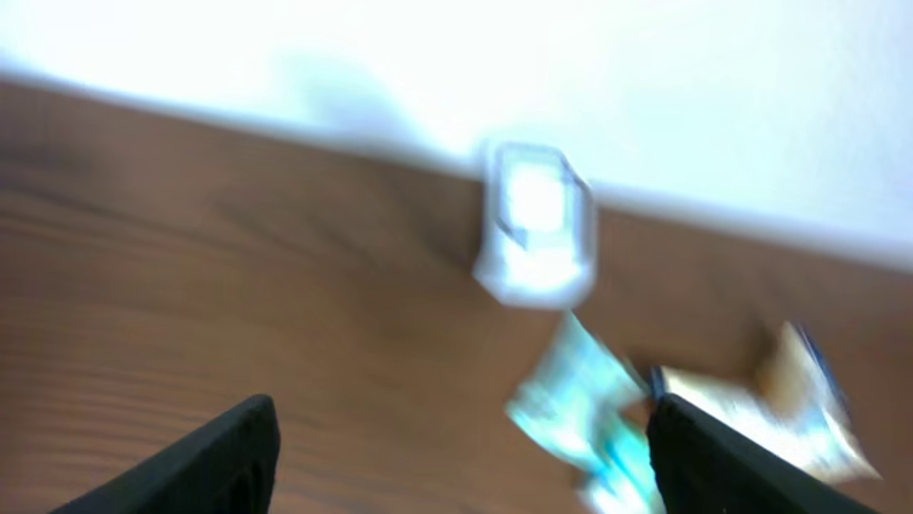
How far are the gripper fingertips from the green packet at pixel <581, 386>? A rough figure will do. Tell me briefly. The green packet at pixel <581, 386> is located 37 centimetres from the end effector's fingertips.
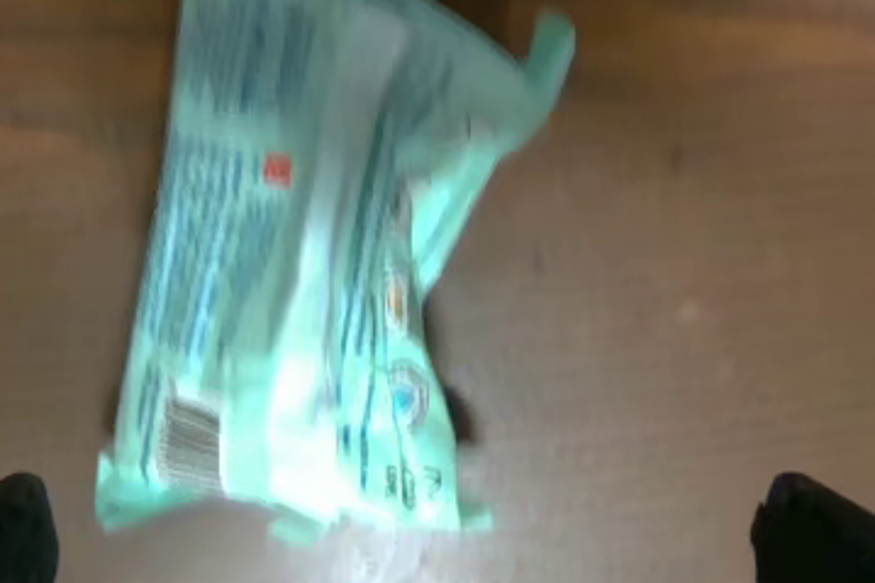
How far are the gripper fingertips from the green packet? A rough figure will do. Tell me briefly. The green packet is located 7 centimetres from the end effector's fingertips.
